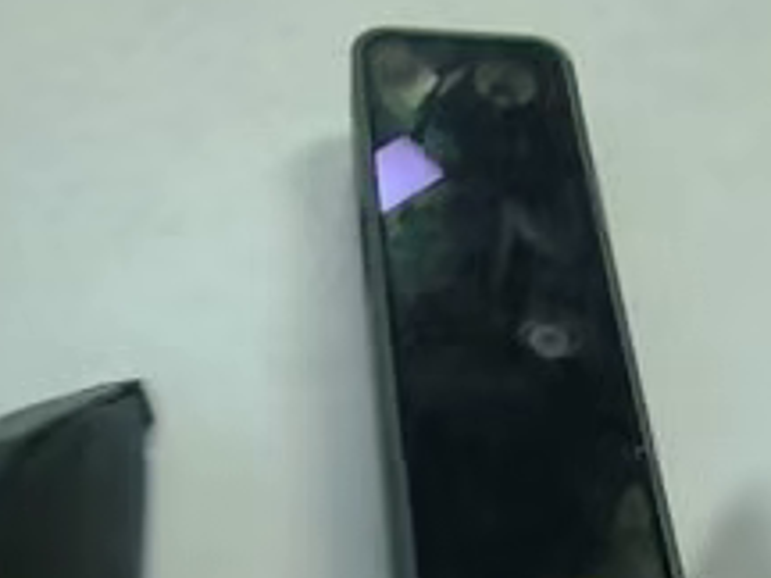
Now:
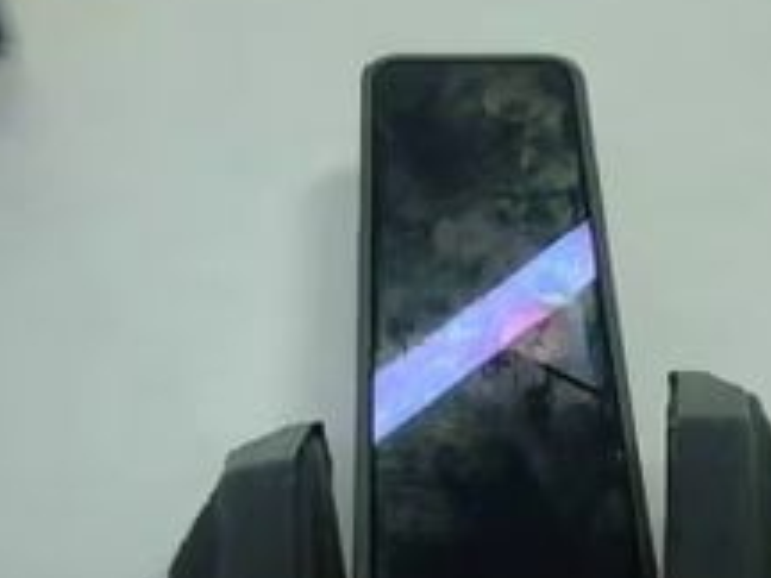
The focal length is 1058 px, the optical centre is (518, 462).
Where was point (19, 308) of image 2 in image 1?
out of view
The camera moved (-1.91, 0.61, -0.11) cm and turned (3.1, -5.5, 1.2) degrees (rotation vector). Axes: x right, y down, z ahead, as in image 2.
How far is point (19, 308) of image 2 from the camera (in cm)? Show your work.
In image 1: out of view, so can't triangulate
Depth by eye: about 12.6 cm
